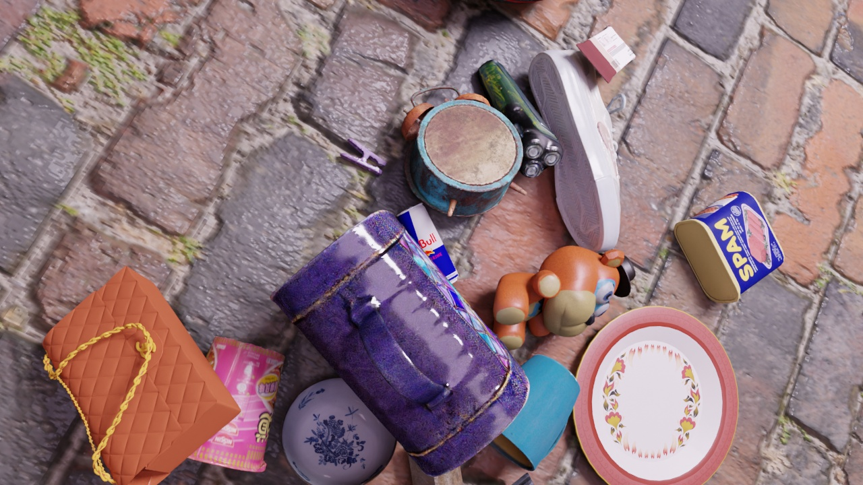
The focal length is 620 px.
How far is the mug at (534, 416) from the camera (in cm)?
68.0
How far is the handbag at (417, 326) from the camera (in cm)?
55.9
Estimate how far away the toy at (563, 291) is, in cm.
68.5
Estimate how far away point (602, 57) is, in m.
0.727
